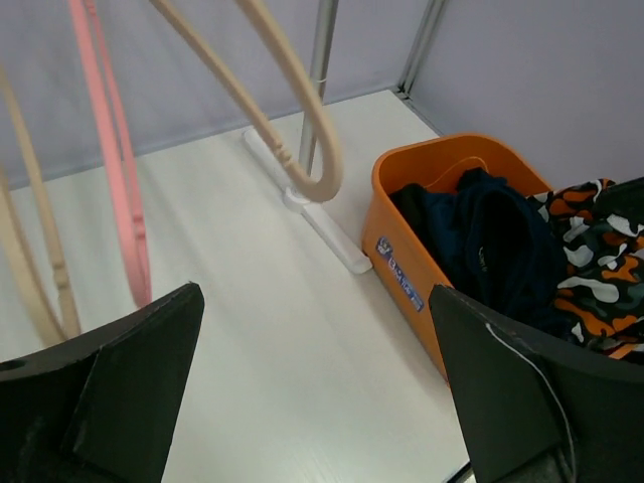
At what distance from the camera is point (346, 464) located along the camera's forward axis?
0.485 metres

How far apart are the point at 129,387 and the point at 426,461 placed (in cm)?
50.8

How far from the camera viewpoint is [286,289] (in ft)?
2.015

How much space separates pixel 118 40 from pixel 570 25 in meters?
0.748

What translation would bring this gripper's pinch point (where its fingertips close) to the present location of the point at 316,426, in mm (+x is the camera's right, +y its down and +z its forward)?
(-7, 215, 357)

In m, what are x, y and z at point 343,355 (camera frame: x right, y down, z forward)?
(0.029, 0.160, 0.566)

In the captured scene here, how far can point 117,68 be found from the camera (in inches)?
23.88

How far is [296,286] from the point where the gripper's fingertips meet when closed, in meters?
0.474

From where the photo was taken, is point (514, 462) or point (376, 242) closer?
point (514, 462)

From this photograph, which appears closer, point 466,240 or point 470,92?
point 466,240

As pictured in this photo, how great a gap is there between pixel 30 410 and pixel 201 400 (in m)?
0.484

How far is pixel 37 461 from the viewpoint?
0.067 m

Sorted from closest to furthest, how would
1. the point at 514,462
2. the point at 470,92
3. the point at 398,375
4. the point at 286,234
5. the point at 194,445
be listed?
the point at 514,462 < the point at 194,445 < the point at 398,375 < the point at 286,234 < the point at 470,92

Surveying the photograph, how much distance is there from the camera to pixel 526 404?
82 millimetres

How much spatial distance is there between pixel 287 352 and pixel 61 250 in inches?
14.75

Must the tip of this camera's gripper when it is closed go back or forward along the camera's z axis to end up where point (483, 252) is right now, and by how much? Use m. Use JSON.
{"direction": "forward", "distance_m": 0.335}

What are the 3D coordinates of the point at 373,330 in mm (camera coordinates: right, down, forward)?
(76, 130, 596)

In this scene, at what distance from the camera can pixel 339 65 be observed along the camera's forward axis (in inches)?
34.05

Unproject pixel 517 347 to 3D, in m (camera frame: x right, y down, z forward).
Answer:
(0.043, 0.023, 0.087)

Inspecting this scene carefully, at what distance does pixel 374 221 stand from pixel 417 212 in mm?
76

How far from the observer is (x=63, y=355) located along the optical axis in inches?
3.20

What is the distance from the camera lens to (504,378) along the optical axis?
0.301 ft

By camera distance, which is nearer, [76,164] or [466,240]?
[466,240]

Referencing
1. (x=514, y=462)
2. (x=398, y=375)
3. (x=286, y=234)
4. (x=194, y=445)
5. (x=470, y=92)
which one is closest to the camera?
(x=514, y=462)

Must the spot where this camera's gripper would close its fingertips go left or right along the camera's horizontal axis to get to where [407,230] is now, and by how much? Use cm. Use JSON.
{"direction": "right", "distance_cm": 10.9}

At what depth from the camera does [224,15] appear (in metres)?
0.638

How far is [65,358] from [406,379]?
1.766ft
